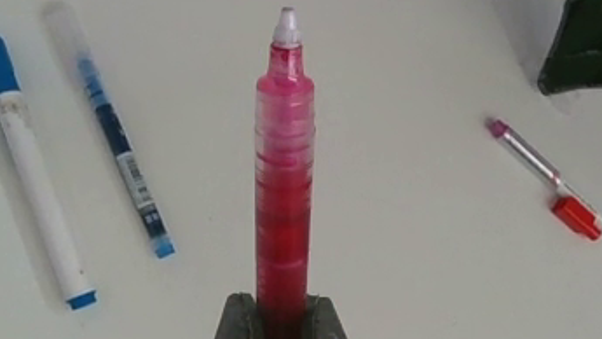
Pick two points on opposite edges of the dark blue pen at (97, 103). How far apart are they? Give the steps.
True span ≈ 14.7 cm
Edges: (54, 5), (165, 256)
Span in the image = √((165 − 54)² + (256 − 5)²) = 274 px
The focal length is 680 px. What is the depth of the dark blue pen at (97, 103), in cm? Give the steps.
Distance = focal length × true span ÷ span in the image = 680 × 14.7 ÷ 274 = 36.5 cm
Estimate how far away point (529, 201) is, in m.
0.44
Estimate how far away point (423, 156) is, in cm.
41.7
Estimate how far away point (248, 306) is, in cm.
13.2
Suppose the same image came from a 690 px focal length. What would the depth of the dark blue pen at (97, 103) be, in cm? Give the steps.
Distance = focal length × true span ÷ span in the image = 690 × 14.7 ÷ 274 = 37.0 cm
